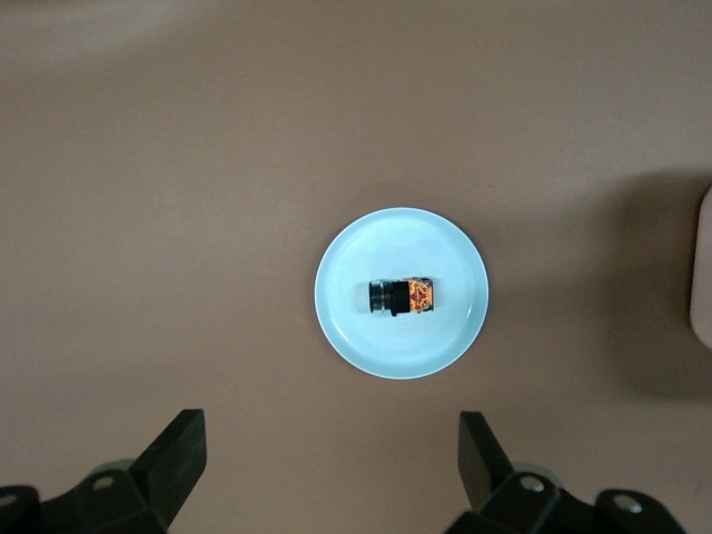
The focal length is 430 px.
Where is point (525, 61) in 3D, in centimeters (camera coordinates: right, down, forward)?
(17.5, -22.1, 45.0)

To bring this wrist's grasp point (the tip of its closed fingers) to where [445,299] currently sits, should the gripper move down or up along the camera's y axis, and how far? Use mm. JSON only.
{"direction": "up", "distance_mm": 32}

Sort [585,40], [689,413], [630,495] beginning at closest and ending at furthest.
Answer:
1. [630,495]
2. [585,40]
3. [689,413]

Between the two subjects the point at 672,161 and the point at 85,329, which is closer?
the point at 672,161

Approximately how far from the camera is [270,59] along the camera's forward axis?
45.7 cm

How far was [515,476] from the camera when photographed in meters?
0.109

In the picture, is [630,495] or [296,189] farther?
[296,189]

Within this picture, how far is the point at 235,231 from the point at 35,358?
28.4 centimetres

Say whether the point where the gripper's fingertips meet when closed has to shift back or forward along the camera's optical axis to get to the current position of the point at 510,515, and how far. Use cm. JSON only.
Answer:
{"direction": "back", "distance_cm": 7.4}

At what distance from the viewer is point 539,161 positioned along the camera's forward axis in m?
0.460

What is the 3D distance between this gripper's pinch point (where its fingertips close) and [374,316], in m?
0.314

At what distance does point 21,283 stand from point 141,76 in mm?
273

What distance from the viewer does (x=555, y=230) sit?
1.531 feet

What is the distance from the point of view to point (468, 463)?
136 mm

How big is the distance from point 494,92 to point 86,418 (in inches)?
23.37

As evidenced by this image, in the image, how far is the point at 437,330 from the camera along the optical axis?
477 millimetres

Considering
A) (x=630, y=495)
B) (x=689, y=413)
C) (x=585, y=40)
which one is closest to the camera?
(x=630, y=495)

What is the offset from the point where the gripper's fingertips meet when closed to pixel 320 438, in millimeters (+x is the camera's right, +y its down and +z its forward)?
(-34, 132, 335)

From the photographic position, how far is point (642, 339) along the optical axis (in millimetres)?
475

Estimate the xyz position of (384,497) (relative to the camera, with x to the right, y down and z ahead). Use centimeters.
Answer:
(2.9, 26.6, 50.4)

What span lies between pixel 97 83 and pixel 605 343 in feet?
2.061

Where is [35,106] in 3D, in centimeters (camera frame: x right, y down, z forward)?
(-35.7, -18.2, 47.0)

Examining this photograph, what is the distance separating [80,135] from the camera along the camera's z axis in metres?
0.472

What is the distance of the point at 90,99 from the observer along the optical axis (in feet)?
1.534

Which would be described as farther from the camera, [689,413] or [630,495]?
[689,413]

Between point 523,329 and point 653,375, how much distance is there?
0.509 ft

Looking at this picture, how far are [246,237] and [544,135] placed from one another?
341 millimetres
